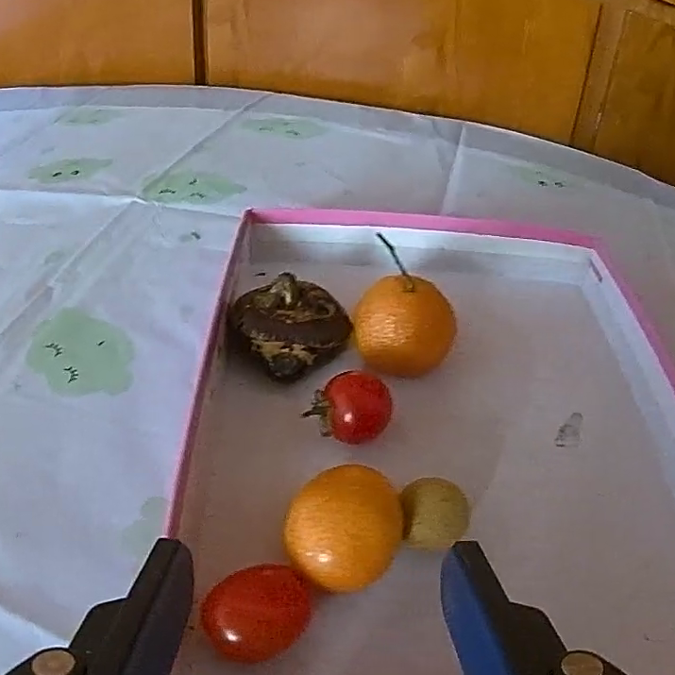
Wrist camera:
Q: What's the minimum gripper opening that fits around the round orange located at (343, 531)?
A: 3.6 cm
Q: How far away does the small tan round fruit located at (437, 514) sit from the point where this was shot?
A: 16.7 cm
